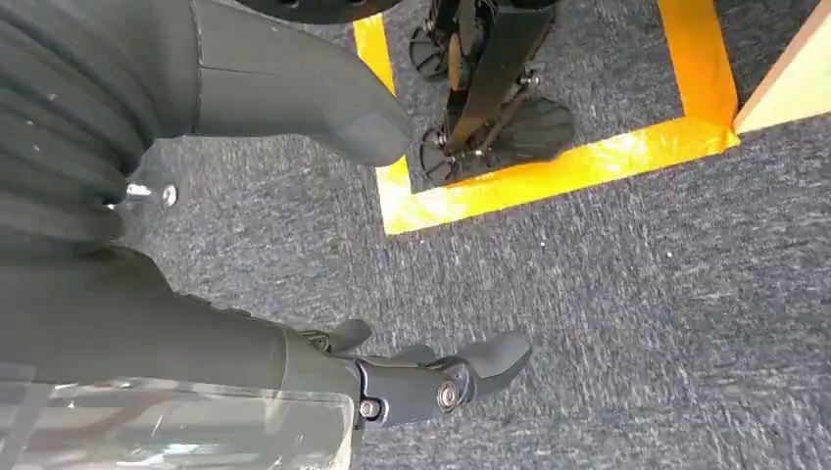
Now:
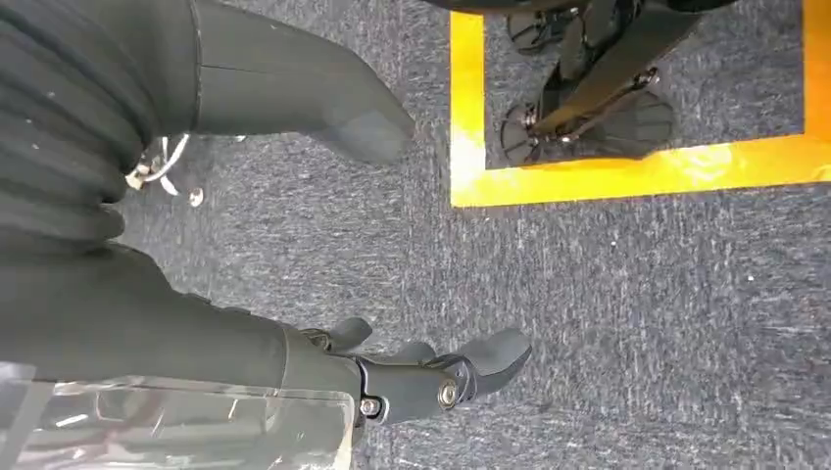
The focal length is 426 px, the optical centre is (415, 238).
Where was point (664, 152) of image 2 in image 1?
[571, 151]
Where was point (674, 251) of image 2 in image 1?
[598, 241]
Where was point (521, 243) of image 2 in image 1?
[458, 259]
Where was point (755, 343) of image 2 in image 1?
[686, 315]
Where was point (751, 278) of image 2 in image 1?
[669, 254]
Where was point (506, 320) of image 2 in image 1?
[456, 338]
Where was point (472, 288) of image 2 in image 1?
[419, 312]
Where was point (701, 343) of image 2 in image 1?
[639, 324]
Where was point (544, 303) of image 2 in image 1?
[489, 314]
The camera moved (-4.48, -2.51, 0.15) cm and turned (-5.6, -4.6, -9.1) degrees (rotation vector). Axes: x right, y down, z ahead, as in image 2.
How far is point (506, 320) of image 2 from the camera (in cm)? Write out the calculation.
In image 1: (456, 338)
Lens distortion: small
With the camera's turn undone = (456, 338) rotated by (5.6, 4.6, 9.1) degrees = (477, 304)
Shift in x = 477 - 506 = -29 px
Pixels from centre = 477 - 415 = 62 px
Depth = (focal length * move right - pixels from centre * move ahead) / shift = (426 * (-4.48) - 62 * 0.15) / (-29) = (-1908.48 - 9.3) / (-29) = -1917.78 / (-29) = 66.1 cm
